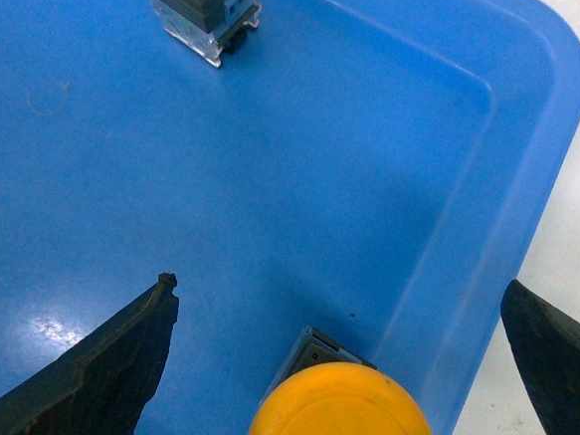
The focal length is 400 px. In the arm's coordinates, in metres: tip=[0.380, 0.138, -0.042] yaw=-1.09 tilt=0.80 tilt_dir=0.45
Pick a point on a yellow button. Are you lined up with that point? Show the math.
Yellow button: at (337, 399)
Going straight down, the gripper lands at: (322, 307)
Gap right in the image ≈ -0.002 m
Gap up in the image ≈ -0.019 m
Image right, in the arm's axes = (cos(yaw), sin(yaw)) = (cos(-1.09), sin(-1.09)) = (0.462, -0.887)
Image up, in the arm's axes = (-sin(yaw), cos(yaw)) = (0.887, 0.462)
Move = gap right × image right + gap up × image up = -0.002 × (0.462, -0.887) + (-0.019) × (0.887, 0.462) = (-0.018, -0.007) m
Goal = tip + move = (0.380, 0.138) + (-0.018, -0.007) = (0.362, 0.131) m
Distance to move = √((-0.018)² + (-0.007)²) = 0.019 m
Lined up (within 0.02 m)? 0.019 < 0.02, so yes
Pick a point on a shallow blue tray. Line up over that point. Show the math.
Shallow blue tray: at (496, 205)
Going straight down, the gripper lands at: (322, 307)
Gap right in the image ≈ 0.063 m
Gap up in the image ≈ 0.036 m
Image right, in the arm's axes = (cos(yaw), sin(yaw)) = (cos(-1.09), sin(-1.09)) = (0.462, -0.887)
Image up, in the arm's axes = (-sin(yaw), cos(yaw)) = (0.887, 0.462)
Move = gap right × image right + gap up × image up = 0.063 × (0.462, -0.887) + 0.036 × (0.887, 0.462) = (0.061, -0.039) m
Goal = tip + move = (0.380, 0.138) + (0.061, -0.039) = (0.441, 0.099) m
Distance to move = √(0.061² + (-0.039)²) = 0.072 m
Already lined up (within 0.02 m)? 0.072 ≥ 0.02, so no
